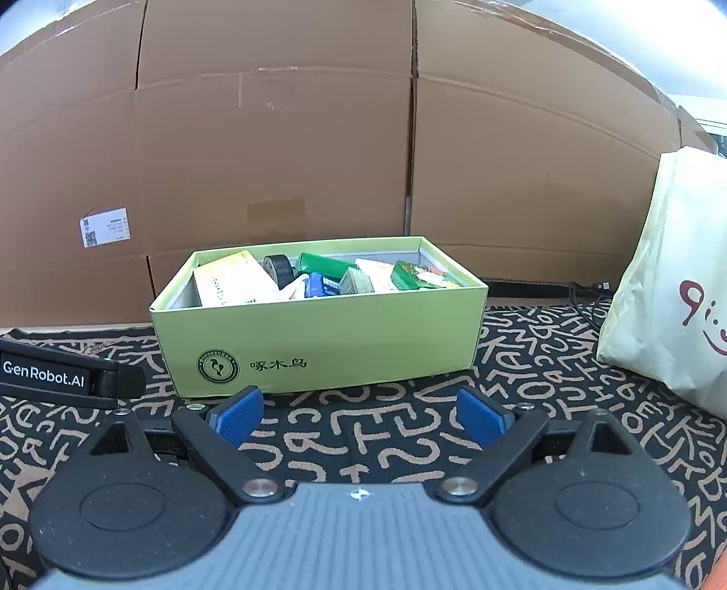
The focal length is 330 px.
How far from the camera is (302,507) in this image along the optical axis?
49 millimetres

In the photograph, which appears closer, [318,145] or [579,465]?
[579,465]

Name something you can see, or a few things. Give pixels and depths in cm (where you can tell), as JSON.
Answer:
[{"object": "cream tote bag", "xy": [677, 282]}, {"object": "cable", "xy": [586, 291]}, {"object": "black tape roll", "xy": [278, 269], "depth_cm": 38.2}]

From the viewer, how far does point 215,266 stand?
386 mm

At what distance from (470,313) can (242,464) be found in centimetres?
28.6

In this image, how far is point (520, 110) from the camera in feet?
1.312

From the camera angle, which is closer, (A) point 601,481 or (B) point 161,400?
(A) point 601,481

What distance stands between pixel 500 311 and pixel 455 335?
218 millimetres

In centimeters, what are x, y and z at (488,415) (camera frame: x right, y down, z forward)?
(3.8, 3.3, 9.1)

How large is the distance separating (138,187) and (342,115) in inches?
11.42

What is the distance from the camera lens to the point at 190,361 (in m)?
0.294

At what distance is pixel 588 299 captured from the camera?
21.31 inches

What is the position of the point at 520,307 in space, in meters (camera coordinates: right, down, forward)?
(0.271, 0.004, 0.515)

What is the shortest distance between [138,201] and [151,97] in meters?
0.146

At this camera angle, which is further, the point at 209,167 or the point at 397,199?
the point at 397,199

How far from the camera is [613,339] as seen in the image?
32.7 centimetres

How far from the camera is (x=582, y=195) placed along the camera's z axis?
0.473m

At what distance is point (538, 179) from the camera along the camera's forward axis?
451mm
